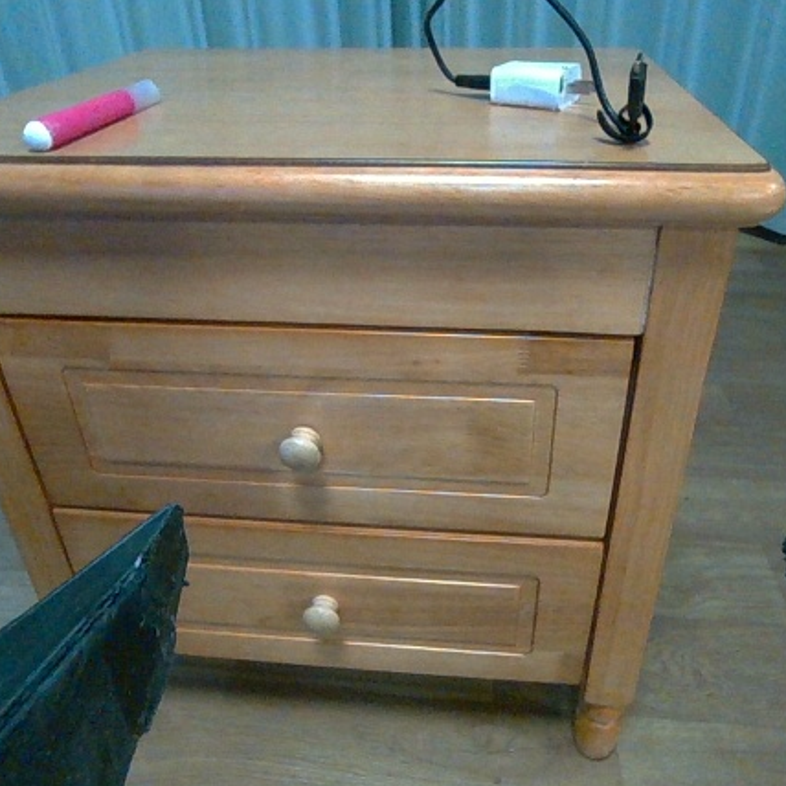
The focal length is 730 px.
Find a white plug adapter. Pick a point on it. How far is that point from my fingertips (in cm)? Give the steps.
Where the fingertips would meet: at (472, 524), depth ≈ 10.0 cm
White plug adapter: at (537, 85), depth ≈ 42.7 cm
Forward = object depth - fingertip depth = 42.7 - 10.0 = 32.7 cm
Right of the fingertips ≈ 6.4 cm
Down from the fingertips ≈ -18.3 cm
Total distance = sqrt(forward^2 + right^2 + down^2) = sqrt(32.7^2 + 6.4^2 + (-18.3)^2) = 38.0 cm
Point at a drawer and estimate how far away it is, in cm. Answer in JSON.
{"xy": [313, 430], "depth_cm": 43.0}
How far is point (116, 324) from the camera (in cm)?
40.7
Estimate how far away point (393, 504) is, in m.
0.45
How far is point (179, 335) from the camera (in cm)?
40.6
